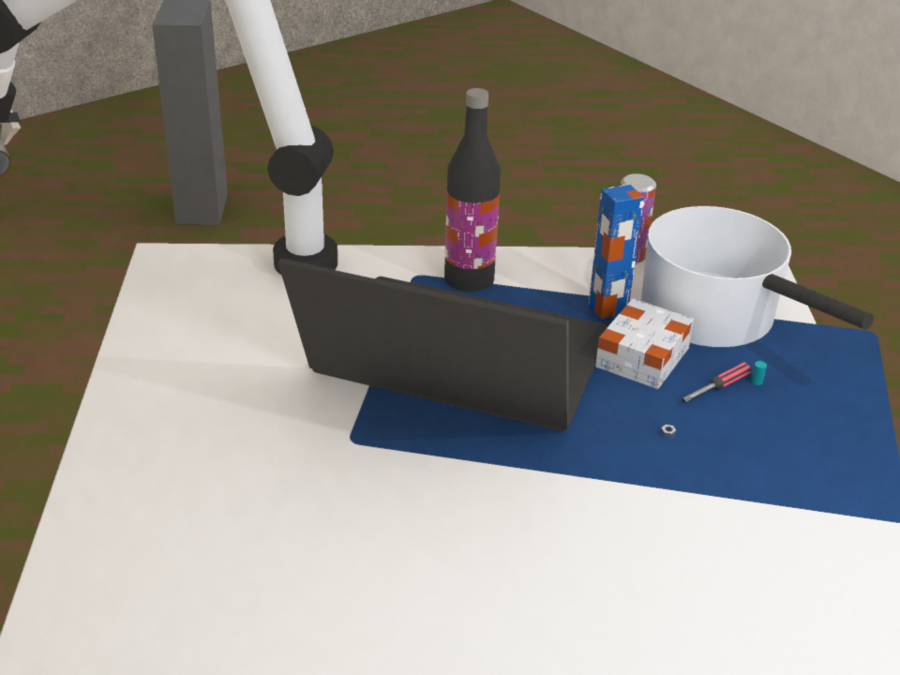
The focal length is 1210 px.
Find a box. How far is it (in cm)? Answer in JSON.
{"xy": [615, 250], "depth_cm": 168.0}
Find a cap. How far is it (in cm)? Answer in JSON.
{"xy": [758, 372], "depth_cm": 162.2}
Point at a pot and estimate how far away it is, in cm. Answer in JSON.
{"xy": [728, 256], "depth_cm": 183.0}
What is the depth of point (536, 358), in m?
1.431
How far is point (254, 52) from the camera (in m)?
1.630
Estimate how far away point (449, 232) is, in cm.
176.2
